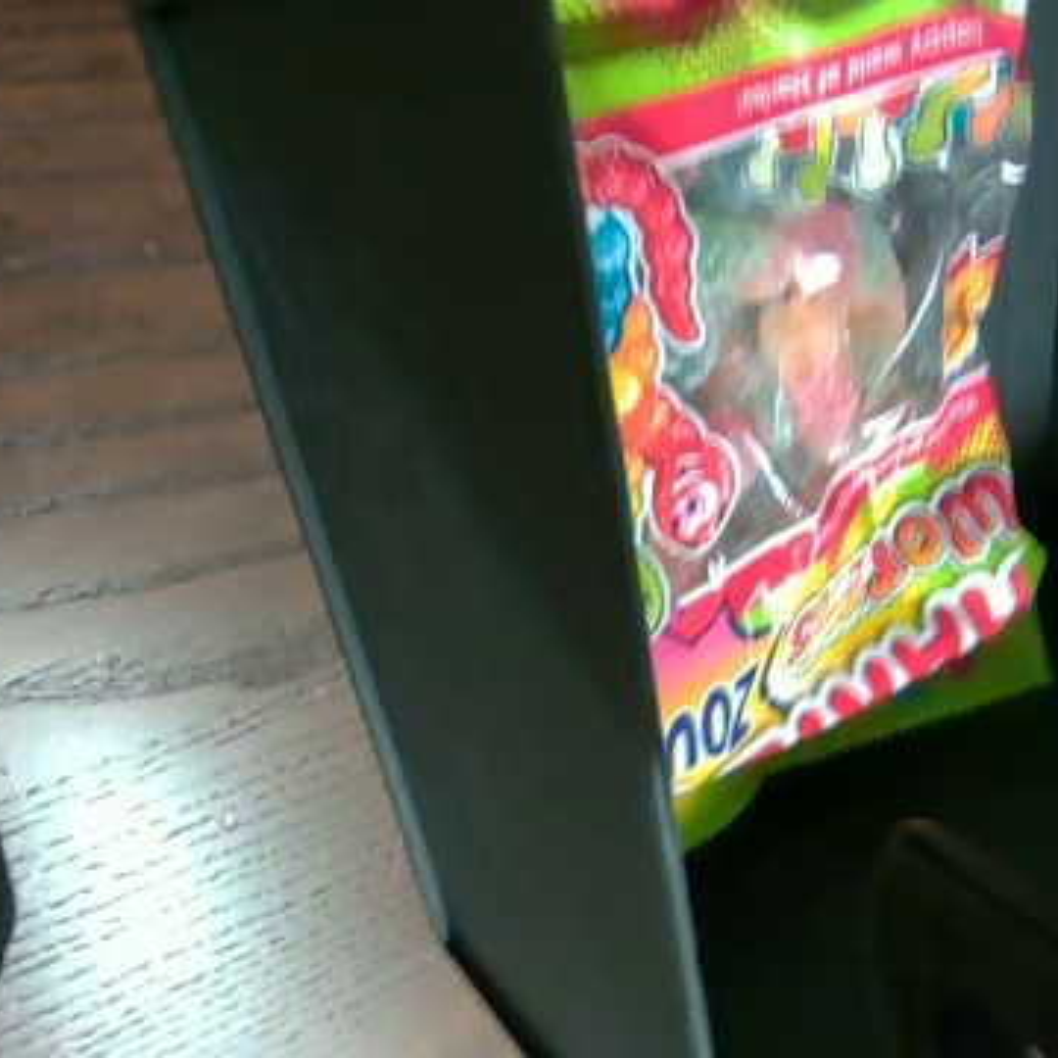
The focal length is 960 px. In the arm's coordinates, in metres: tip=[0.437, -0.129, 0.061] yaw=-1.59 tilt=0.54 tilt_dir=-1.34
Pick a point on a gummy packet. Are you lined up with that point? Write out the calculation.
Gummy packet: pixel (800, 142)
Going straight down, the gripper lands at: (211, 619)
Error right in the image ≈ 0.090 m
Error up in the image ≈ 0.073 m
Image right, in the arm's axes = (cos(yaw), sin(yaw)) = (cos(-1.59), sin(-1.59)) = (-0.019, -1.000)
Image up, in the arm's axes = (-sin(yaw), cos(yaw)) = (1.000, -0.019)
Move = error right × image right + error up × image up = 0.090 × (-0.019, -1.000) + 0.073 × (1.000, -0.019) = (0.071, -0.091) m
Target = tip + move = (0.437, -0.129) + (0.071, -0.091) = (0.508, -0.220) m
Length of the move = √(0.071² + (-0.091)²) = 0.115 m
Lined up (within 0.02 m)? 0.115 ≥ 0.02, so no
